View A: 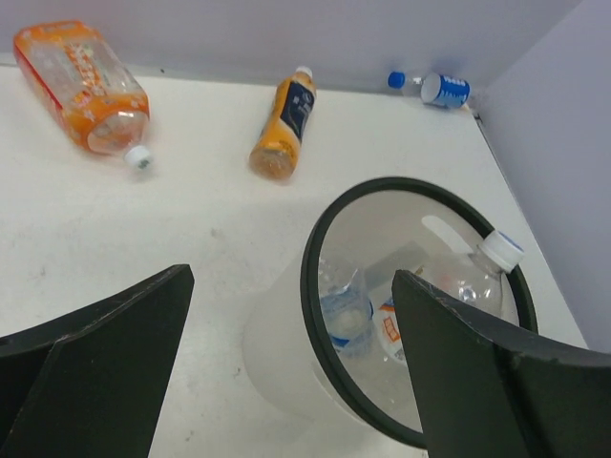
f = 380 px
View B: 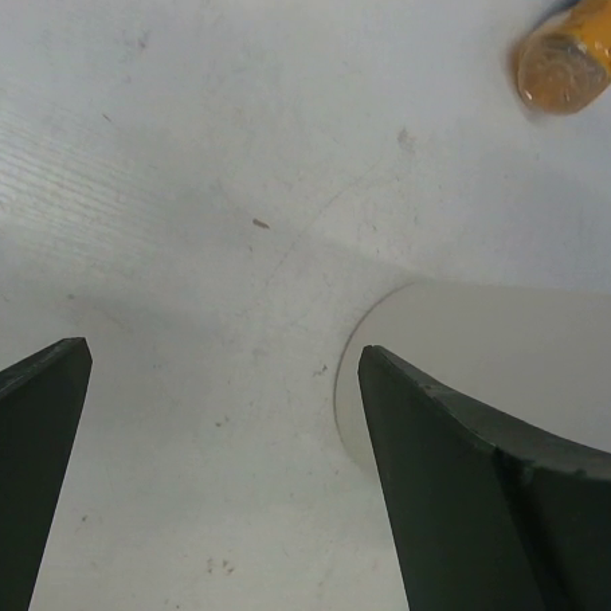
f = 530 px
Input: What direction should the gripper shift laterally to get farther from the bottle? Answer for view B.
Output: left
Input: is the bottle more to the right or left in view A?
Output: left
